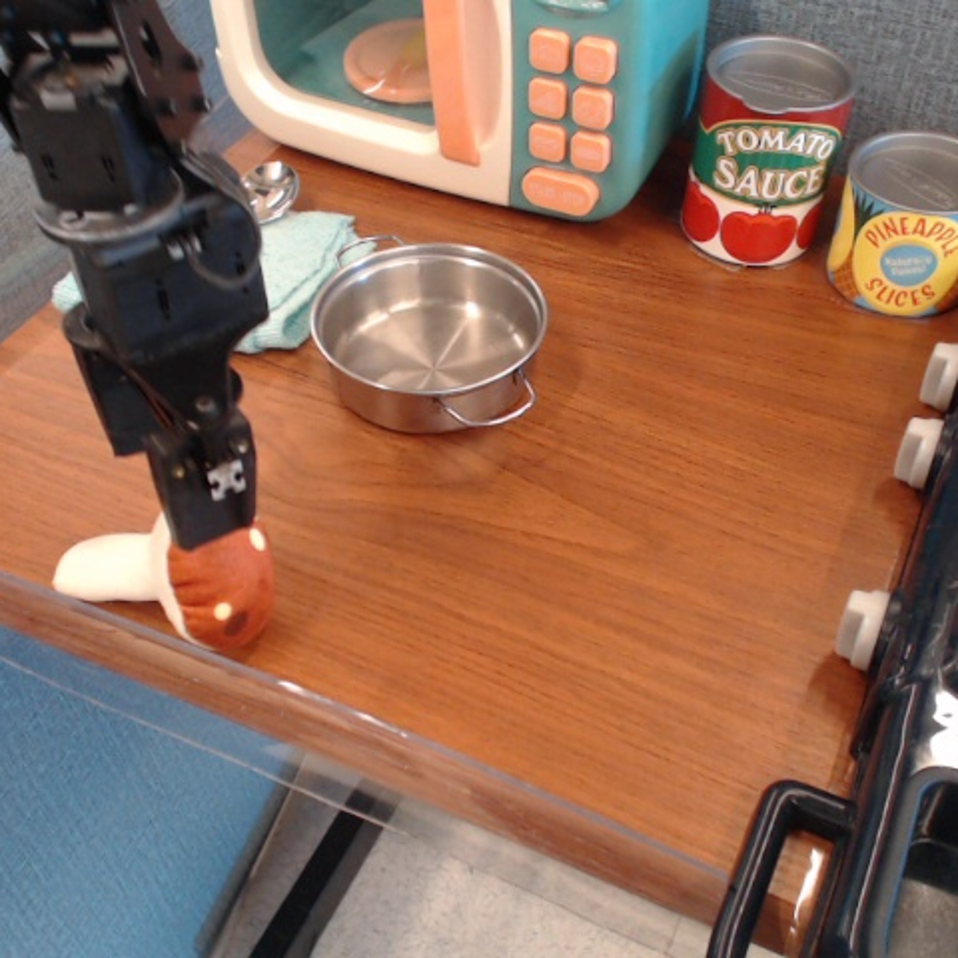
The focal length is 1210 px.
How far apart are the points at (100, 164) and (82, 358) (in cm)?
9.6
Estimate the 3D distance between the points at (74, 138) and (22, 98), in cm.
1.5
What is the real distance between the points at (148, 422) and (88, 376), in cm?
2.9
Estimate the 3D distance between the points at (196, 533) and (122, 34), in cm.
15.1
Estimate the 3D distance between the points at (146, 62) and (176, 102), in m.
0.022
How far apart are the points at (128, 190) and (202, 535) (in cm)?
11.5
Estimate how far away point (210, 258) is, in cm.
34.9
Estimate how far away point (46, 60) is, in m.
0.318
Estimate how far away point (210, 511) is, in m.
0.383
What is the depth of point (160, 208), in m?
0.329
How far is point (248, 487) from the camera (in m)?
0.378
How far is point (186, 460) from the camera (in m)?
0.353
